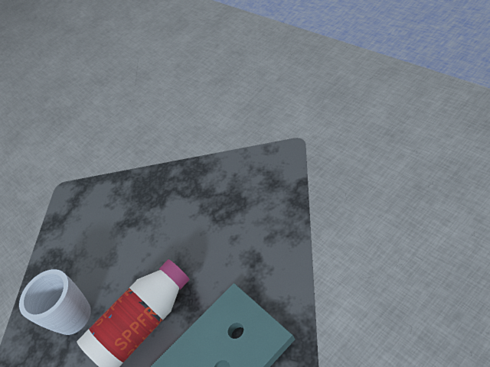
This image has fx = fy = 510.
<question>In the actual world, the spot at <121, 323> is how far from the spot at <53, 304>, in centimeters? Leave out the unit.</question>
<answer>11.6</answer>
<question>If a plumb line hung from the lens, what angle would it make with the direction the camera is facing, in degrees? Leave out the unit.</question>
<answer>43</answer>
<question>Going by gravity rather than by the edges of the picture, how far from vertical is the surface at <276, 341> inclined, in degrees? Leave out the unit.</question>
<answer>90</answer>
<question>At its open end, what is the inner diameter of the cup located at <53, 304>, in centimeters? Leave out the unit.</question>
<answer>4.4</answer>
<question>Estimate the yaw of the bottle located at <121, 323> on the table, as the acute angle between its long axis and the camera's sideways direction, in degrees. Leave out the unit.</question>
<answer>46</answer>
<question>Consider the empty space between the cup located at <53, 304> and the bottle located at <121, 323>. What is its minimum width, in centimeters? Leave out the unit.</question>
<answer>3.0</answer>
